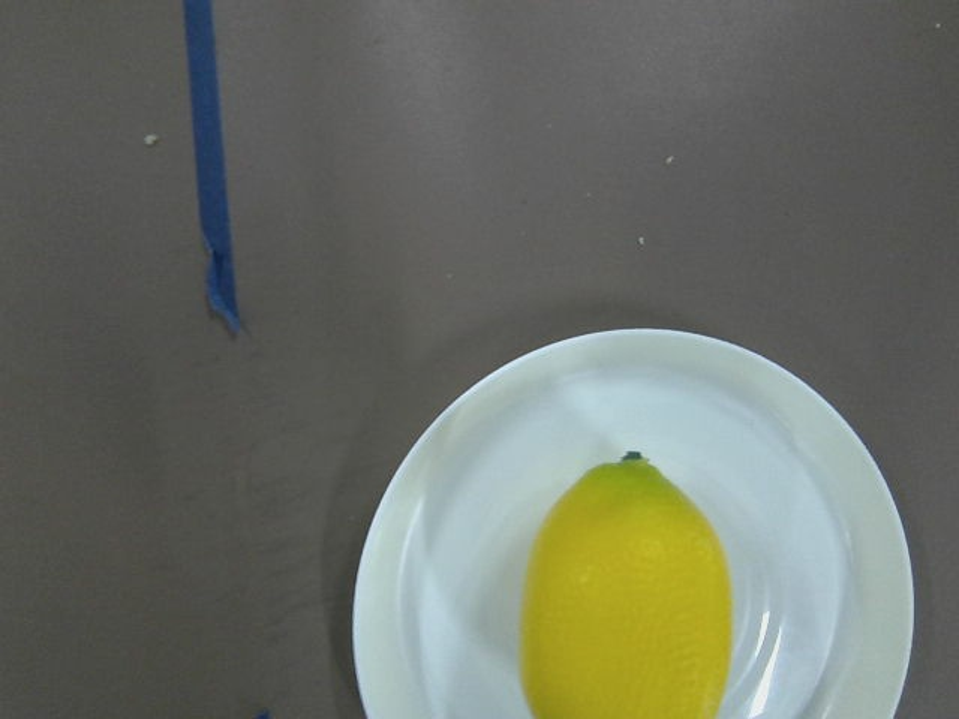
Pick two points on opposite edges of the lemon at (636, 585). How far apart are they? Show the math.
Actual size: about 5.8 cm
Opposite edges: (526, 585), (728, 585)
Apparent size = 728 - 526 = 202 px
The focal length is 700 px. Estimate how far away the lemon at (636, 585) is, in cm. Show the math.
Distance from the camera = focal length * actual size / apparent size = 700 * 5.8 / 202 = 20.1 cm
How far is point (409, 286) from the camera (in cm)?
24.2
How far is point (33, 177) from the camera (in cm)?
23.5
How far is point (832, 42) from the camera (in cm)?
25.4
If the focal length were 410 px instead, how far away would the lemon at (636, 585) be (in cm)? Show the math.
Distance from the camera = focal length * actual size / apparent size = 410 * 5.8 / 202 = 11.8 cm
